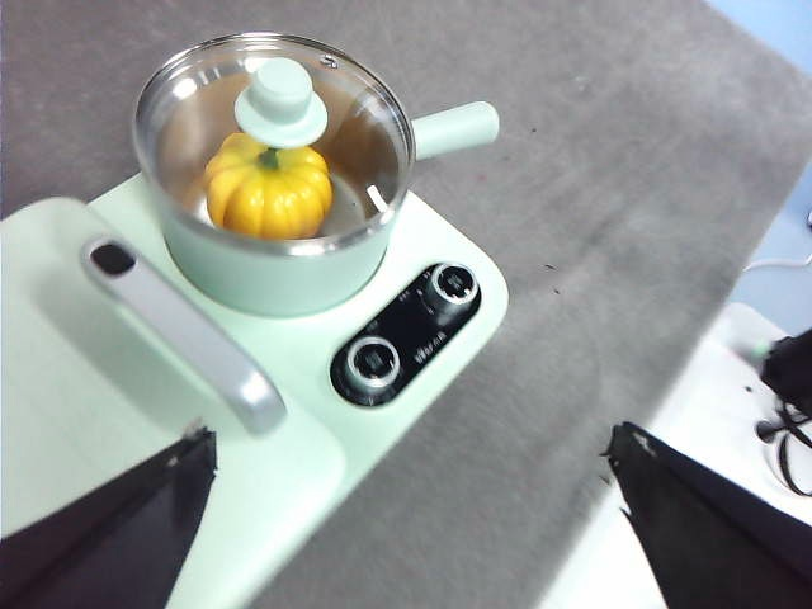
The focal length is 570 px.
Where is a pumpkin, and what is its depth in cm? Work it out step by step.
Position in the image: (267, 193)
Edges: (205, 176), (331, 201)
Size in pixels = sqrt((331 - 205)^2 + (201 - 176)^2) = 128 px
Actual size: about 7.9 cm
Depth = focal length * actual size / size in pixels = 570 * 7.9 / 128 = 35.2 cm
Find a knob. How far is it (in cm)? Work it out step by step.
Position in the image: (373, 362)
Edges: (371, 336), (371, 395)
Size in pixels = 395 - 336 = 59 px
Actual size: about 3.7 cm
Depth = focal length * actual size / size in pixels = 570 * 3.7 / 59 = 35.7 cm
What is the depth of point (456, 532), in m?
0.398
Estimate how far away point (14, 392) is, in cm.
29.9
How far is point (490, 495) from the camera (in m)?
0.414
